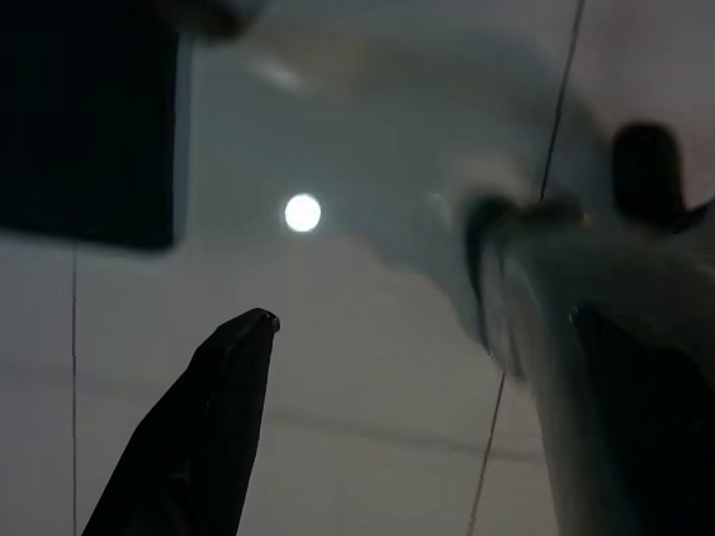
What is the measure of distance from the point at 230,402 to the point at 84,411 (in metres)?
0.774

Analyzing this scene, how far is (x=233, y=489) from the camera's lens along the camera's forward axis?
87mm

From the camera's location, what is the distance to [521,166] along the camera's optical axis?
1.875 feet

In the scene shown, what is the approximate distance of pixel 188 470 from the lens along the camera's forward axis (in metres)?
0.071

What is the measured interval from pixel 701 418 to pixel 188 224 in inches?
24.31

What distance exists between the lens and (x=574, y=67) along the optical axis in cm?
54.6

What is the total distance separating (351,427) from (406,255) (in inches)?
9.62

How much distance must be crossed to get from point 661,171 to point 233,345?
0.570 meters

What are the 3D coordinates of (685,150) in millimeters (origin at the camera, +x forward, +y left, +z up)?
(549, -360, 129)

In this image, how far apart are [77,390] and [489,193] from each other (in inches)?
24.42

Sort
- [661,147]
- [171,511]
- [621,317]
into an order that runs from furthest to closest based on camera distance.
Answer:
[661,147] > [621,317] > [171,511]

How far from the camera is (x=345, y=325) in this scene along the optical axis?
25.25 inches

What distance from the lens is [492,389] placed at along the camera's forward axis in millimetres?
649

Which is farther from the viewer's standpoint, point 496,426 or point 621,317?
point 496,426

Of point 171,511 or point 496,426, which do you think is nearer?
point 171,511

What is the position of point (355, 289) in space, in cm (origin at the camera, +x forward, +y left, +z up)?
(62.7, 0.2, -2.6)

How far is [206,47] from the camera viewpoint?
56.7 centimetres

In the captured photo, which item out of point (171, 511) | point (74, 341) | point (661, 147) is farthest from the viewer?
point (74, 341)

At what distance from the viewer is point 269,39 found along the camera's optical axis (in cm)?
56.4

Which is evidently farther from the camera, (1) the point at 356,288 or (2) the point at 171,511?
(1) the point at 356,288

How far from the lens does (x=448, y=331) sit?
0.630 m

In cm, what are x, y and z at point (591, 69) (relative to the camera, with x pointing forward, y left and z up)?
(54.4, -25.4, 21.6)

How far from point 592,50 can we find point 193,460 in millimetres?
604
